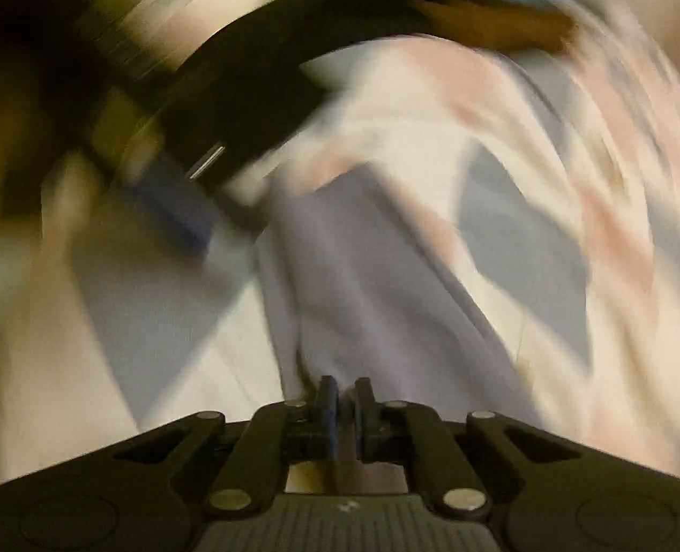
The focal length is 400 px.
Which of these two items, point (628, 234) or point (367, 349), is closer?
point (367, 349)

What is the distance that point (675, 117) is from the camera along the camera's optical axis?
1.783 ft

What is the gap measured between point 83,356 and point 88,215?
0.105 m

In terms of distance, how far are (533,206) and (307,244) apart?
0.671 ft

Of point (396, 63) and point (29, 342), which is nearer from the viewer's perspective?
point (29, 342)

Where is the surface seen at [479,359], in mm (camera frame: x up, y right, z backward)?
(-41, 68, -184)

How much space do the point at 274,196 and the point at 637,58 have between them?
1005 millimetres

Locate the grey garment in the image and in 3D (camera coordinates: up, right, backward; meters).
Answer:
(356, 295), at (-0.010, 0.008, -0.199)

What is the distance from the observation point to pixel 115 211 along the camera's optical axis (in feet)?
0.763

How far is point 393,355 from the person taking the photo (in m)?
0.174

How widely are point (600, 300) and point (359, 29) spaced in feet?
1.116

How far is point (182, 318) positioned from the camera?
0.200 m

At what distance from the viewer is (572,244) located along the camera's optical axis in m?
0.289

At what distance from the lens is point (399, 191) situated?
0.266 m

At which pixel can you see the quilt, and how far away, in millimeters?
(624, 295), 274 millimeters

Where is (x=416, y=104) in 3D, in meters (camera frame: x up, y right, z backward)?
(0.155, 0.067, -0.331)

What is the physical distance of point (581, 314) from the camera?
24.9 cm

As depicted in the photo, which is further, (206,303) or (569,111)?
(569,111)

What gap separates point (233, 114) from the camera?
285mm
